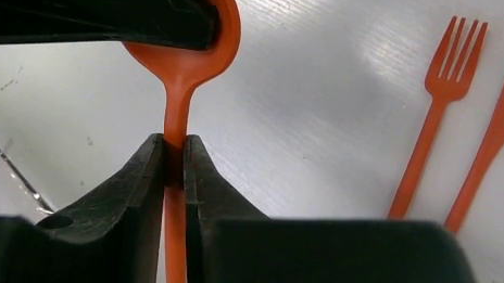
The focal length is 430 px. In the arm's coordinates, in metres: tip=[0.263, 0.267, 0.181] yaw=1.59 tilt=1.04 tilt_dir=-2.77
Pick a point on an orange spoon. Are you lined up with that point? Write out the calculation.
Orange spoon: pixel (183, 69)
Where the gripper would land, going straight down: (306, 132)
Gap right in the picture ~ 0.012 m (as if seen from straight overhead; perspective puts the point's pixel left of the landing spot)
Gap up in the picture ~ 0.024 m
Picture right, in the arm's axes = (cos(yaw), sin(yaw)) = (cos(1.59), sin(1.59)) = (-0.019, 1.000)
Picture up, in the arm's axes = (-sin(yaw), cos(yaw)) = (-1.000, -0.019)
Move = gap right * picture right + gap up * picture up = 0.012 * (-0.019, 1.000) + 0.024 * (-1.000, -0.019) = (-0.024, 0.012) m
New position = tip + move = (0.263, 0.267) + (-0.024, 0.012) = (0.239, 0.279) m
Distance to move = sqrt((-0.024)**2 + 0.012**2) = 0.027 m
Lined up (within 0.02 m)? 0.027 >= 0.02, so no
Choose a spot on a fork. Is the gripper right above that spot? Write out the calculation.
Fork: pixel (453, 65)
Where the gripper would land, going straight down: (306, 132)
Gap right in the picture ~ 0.087 m
Gap up in the picture ~ 0.039 m
Picture right, in the arm's axes = (cos(yaw), sin(yaw)) = (cos(1.59), sin(1.59)) = (-0.019, 1.000)
Picture up, in the arm's axes = (-sin(yaw), cos(yaw)) = (-1.000, -0.019)
Move = gap right * picture right + gap up * picture up = 0.087 * (-0.019, 1.000) + 0.039 * (-1.000, -0.019) = (-0.041, 0.086) m
New position = tip + move = (0.263, 0.267) + (-0.041, 0.086) = (0.222, 0.353) m
Distance to move = sqrt((-0.041)**2 + 0.086**2) = 0.095 m
Lined up (within 0.02 m)? 0.095 >= 0.02, so no
